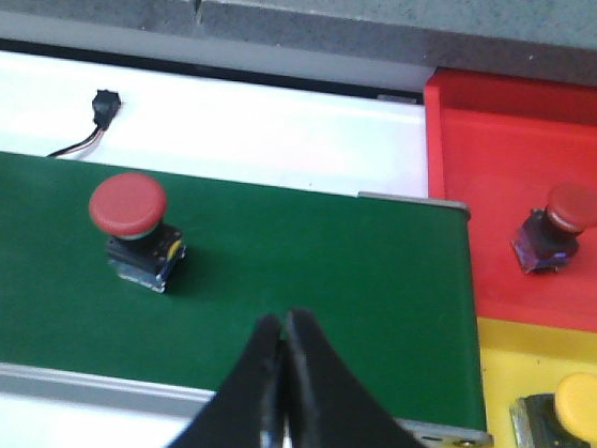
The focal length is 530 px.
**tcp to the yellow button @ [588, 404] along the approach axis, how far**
134 mm along the approach axis.

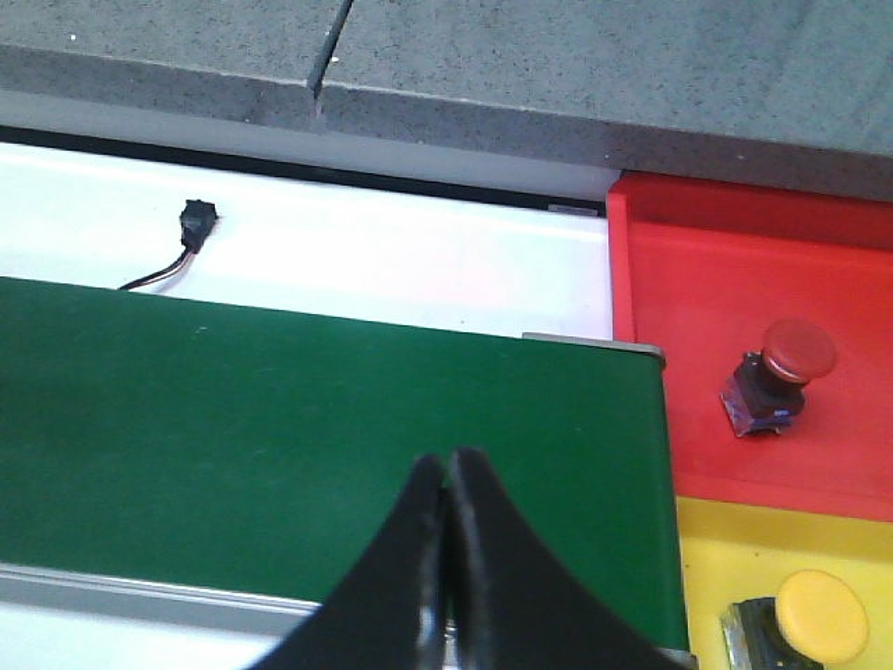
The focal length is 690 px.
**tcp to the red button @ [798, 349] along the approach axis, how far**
244 mm along the approach axis.

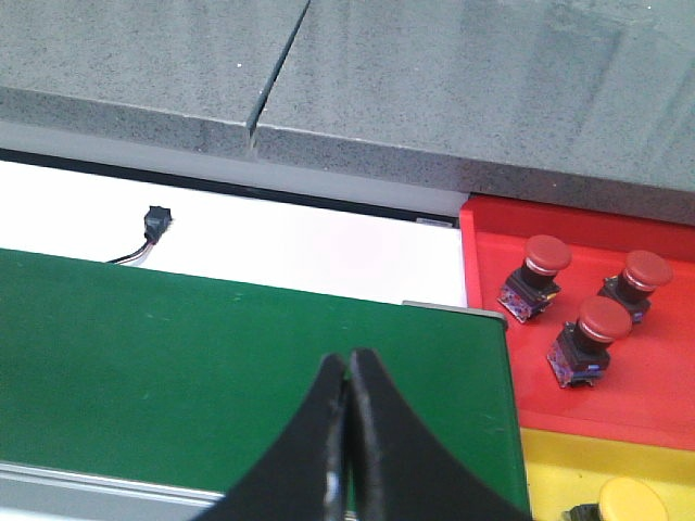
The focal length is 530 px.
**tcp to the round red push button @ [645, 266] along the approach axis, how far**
307 mm along the approach axis.

